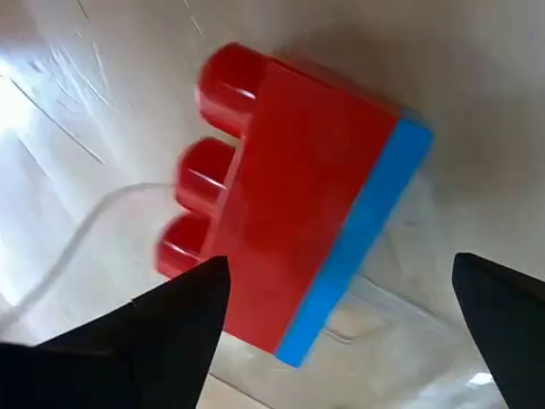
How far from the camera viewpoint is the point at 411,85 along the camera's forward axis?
0.116m

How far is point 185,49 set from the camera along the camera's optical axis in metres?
0.136

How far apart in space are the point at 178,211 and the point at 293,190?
0.073 metres

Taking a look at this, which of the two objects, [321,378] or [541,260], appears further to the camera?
[321,378]

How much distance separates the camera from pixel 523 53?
102mm

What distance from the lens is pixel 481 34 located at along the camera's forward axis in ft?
0.340

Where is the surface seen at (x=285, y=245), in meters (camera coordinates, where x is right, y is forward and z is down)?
(0.004, 0.119, 0.013)

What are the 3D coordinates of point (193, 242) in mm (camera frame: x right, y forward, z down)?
(-28, 136, 14)

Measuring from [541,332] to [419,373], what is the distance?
109mm

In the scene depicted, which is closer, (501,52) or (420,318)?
(501,52)

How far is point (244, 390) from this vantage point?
0.664 feet

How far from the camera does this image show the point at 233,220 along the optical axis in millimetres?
120

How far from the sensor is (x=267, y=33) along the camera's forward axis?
0.124m

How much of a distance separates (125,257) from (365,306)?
118mm

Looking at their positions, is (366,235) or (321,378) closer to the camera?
(366,235)

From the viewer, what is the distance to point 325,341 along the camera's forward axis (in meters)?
0.171

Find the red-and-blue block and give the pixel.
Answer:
(299,238)

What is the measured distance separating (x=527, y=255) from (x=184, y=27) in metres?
0.148
